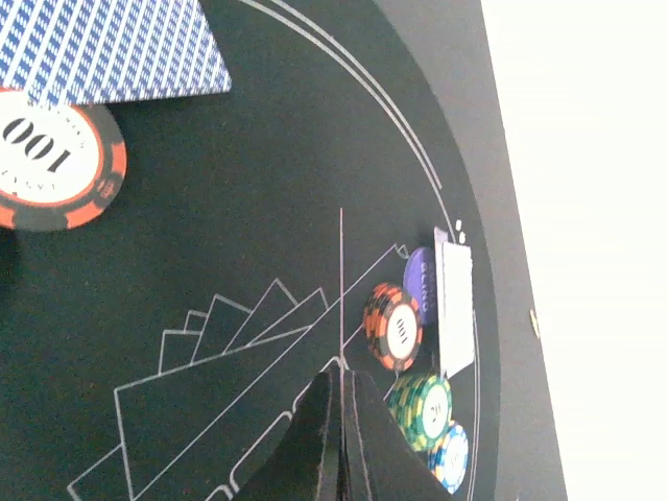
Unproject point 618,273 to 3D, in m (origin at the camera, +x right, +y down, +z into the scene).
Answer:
(0.272, 0.021, 0.380)

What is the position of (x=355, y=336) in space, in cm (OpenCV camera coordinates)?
(1.3, 4.2, 20.1)

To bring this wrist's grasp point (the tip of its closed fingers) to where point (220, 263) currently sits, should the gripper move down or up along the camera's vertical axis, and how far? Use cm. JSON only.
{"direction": "up", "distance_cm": 2.9}

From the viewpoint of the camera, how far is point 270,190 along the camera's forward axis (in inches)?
6.50

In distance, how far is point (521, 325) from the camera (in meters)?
0.39

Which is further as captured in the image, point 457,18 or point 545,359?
point 545,359

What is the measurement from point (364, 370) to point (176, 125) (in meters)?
0.14

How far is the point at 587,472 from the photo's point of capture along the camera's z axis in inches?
18.85

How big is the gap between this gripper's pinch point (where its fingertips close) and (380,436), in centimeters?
3.4

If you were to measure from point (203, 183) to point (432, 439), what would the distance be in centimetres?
17.8

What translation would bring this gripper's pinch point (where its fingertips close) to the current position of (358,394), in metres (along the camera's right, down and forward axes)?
(0.003, -0.006, -0.018)

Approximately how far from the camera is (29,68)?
94 millimetres

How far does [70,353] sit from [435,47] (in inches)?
11.15

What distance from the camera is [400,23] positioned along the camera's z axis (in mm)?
250

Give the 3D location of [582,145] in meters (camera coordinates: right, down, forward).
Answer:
(0.224, -0.094, 0.358)

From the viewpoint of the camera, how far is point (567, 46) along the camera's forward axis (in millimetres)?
337

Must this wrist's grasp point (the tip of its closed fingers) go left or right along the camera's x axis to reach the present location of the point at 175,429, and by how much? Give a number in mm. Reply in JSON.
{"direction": "left", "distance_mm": 52}

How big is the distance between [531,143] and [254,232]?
326mm

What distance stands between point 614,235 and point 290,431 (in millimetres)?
409

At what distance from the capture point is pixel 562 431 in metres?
0.48

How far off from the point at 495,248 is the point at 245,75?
267mm

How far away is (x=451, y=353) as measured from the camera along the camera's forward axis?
10.26 inches

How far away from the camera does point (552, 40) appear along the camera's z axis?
34.1 cm

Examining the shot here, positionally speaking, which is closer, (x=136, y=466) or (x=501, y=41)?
(x=136, y=466)

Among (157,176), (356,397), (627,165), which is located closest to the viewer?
(356,397)

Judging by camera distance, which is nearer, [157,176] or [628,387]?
[157,176]

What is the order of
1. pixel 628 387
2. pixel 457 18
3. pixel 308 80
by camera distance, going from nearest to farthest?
pixel 308 80
pixel 457 18
pixel 628 387
